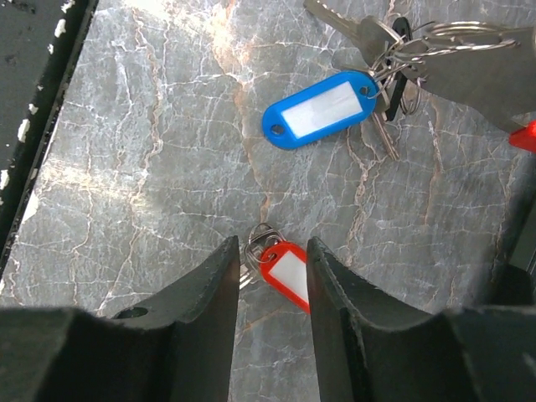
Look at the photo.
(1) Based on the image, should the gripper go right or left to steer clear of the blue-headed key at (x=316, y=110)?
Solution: left
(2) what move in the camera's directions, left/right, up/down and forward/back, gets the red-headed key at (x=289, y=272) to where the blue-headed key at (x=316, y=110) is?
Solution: 1.0 cm to the right / 6.9 cm up / 2.7 cm back
